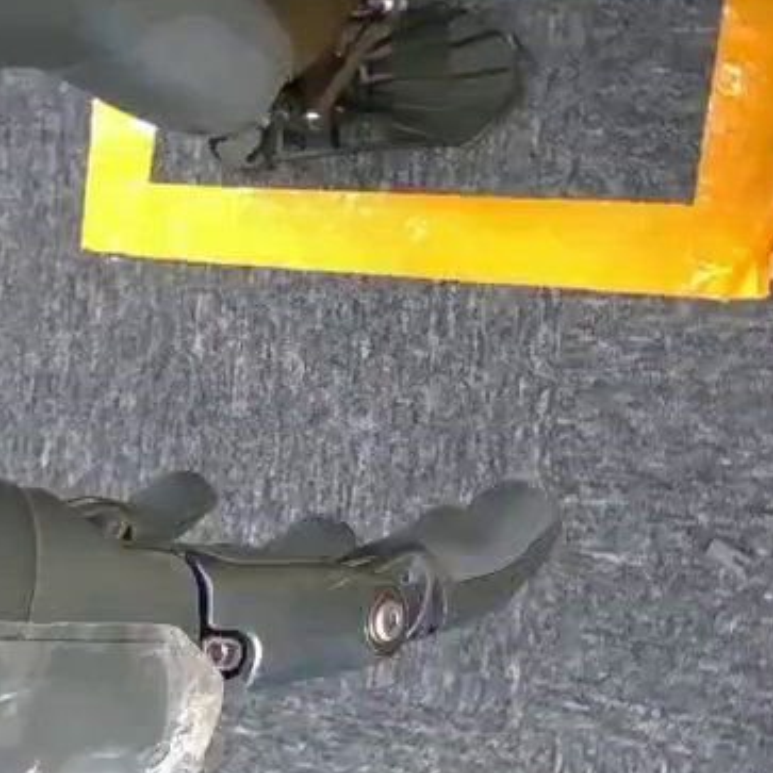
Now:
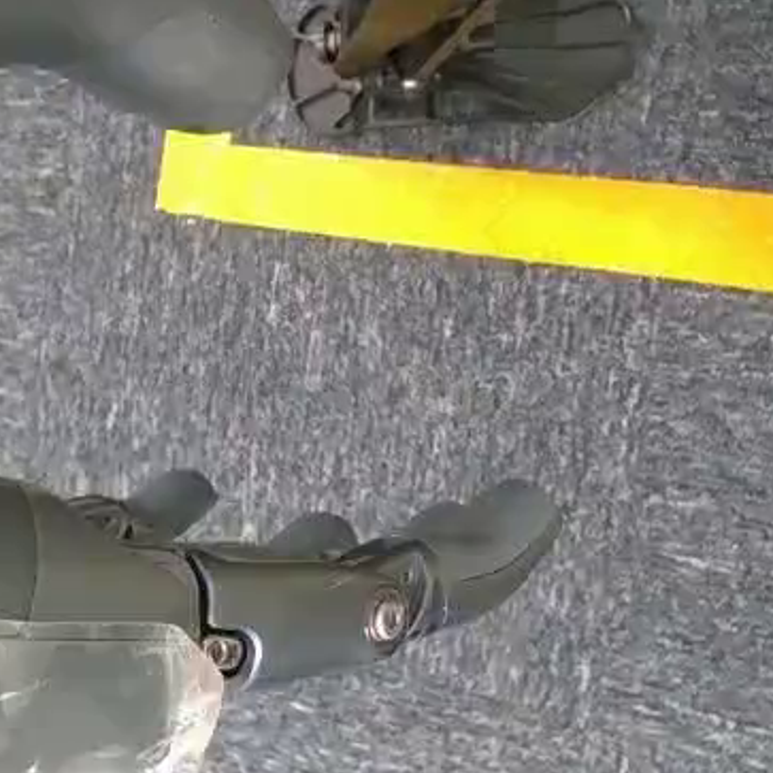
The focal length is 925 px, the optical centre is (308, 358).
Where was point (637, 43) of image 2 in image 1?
[524, 70]
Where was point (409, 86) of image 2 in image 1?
[313, 118]
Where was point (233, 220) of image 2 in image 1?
[155, 256]
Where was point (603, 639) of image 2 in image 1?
[530, 639]
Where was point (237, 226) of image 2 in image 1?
[160, 261]
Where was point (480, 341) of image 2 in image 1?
[396, 358]
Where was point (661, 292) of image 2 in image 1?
[562, 302]
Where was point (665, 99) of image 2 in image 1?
[553, 120]
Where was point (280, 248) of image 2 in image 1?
[201, 280]
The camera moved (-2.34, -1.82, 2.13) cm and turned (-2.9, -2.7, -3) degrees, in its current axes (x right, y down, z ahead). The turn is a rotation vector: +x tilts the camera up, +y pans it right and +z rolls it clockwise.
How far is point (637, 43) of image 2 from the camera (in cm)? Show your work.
In image 1: (524, 70)
Lens distortion: small
Without the rotation = (524, 70) rotated by (2.9, 2.7, 3) degrees = (591, 27)
Disparity in x = 591 - 637 = -46 px
Pixels from centre = 591 - 308 = 283 px
Depth = (focal length × move right - pixels from centre × move ahead) / disparity = (925 × (-2.34) - 283 × 2.13) / (-46) = (-2164.5 - 602.79) / (-46) = -2767.29 / (-46) = 60.2 cm
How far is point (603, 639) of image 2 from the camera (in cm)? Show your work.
In image 1: (530, 639)
Lens distortion: small
Without the rotation = (530, 639) rotated by (2.9, 2.7, 3) degrees = (559, 604)
Disparity in x = 559 - 603 = -44 px
Pixels from centre = 559 - 308 = 251 px
Depth = (focal length × move right - pixels from centre × move ahead) / disparity = (925 × (-2.34) - 251 × 2.13) / (-44) = (-2164.5 - 534.63) / (-44) = -2699.13 / (-44) = 61.3 cm
